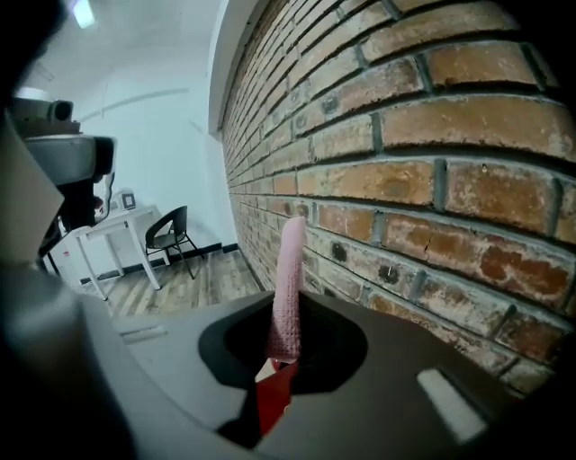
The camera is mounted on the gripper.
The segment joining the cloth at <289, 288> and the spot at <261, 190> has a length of 44.4 cm.
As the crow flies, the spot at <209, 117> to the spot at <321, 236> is 139.0 cm.
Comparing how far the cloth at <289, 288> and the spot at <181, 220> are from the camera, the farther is the spot at <181, 220>.
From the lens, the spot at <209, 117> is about 89.4 cm away.
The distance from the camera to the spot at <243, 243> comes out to 124.6 cm.
